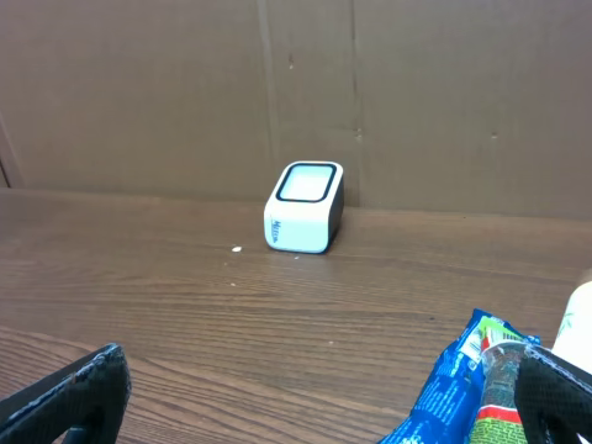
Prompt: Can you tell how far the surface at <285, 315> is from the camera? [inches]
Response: 16.3 inches

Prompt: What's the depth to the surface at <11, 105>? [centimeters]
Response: 86.3 centimeters

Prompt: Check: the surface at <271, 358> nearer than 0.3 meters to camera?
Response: No

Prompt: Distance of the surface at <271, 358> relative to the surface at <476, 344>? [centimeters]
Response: 17.4 centimeters

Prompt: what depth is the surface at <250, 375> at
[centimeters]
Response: 34.5 centimeters

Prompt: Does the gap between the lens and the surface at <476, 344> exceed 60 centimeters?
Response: No

